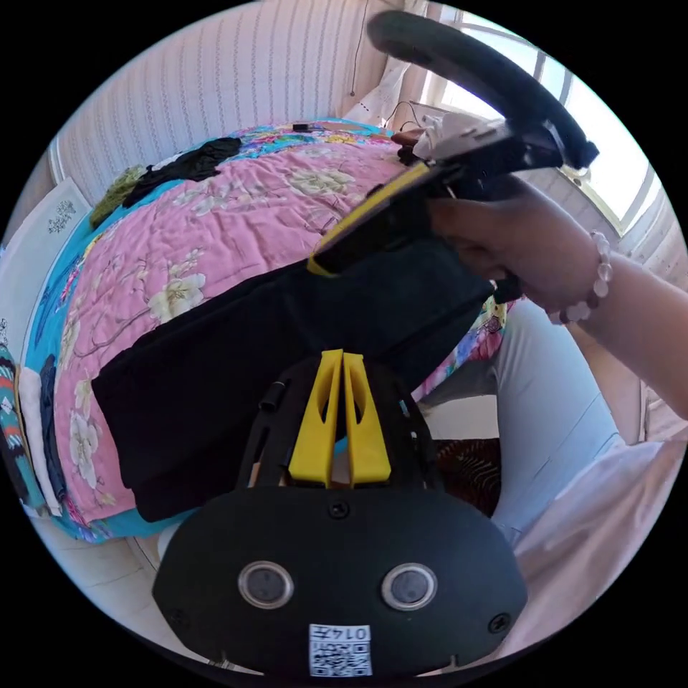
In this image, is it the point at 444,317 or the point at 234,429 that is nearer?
the point at 234,429

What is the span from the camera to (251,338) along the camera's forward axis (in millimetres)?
250

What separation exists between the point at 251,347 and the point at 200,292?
163 millimetres

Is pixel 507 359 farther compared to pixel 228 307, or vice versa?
pixel 507 359

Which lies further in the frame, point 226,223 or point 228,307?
point 226,223

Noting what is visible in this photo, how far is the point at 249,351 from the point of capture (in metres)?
0.24

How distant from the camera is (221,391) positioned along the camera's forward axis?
0.726ft

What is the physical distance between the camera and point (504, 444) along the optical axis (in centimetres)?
30.8

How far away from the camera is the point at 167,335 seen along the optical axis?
0.22 m

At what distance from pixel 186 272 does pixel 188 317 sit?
13.3cm

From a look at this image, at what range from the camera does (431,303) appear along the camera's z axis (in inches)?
12.81

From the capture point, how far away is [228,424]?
211mm

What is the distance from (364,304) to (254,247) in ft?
0.82

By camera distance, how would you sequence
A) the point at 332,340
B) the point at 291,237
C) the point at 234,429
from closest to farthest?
the point at 234,429, the point at 332,340, the point at 291,237

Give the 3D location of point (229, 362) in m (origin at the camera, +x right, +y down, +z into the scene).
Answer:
(-0.151, 0.015, 0.235)

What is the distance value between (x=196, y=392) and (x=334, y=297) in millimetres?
232

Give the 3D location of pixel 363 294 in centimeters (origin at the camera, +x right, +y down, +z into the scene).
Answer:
(2.5, -8.5, 30.2)

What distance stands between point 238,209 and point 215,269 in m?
0.25

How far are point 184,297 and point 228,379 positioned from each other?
0.19 metres

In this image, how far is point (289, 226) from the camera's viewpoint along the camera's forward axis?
37.8cm

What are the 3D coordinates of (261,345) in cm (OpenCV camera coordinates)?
(-11.3, -0.7, 25.0)

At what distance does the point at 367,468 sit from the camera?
0.06 meters

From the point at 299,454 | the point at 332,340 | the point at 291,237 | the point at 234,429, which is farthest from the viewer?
the point at 291,237
